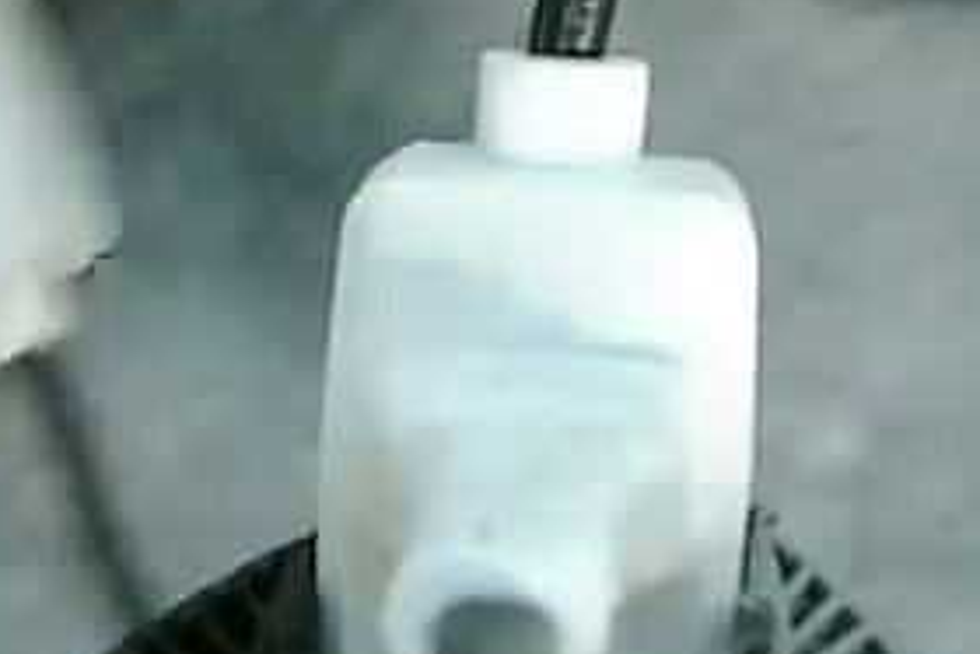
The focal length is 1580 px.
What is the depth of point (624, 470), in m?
0.114
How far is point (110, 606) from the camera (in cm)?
26.2
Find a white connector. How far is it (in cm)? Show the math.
Pixel: (547, 285)
Edges: (322, 435), (749, 455)
Apparent size = √((749 − 322)² + (455 − 435)²) = 427 px
Real size ≈ 3.3 cm
Distance = focal length × real size / apparent size = 1580 × 3.3 / 427 = 12.2 cm
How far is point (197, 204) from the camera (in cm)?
24.8
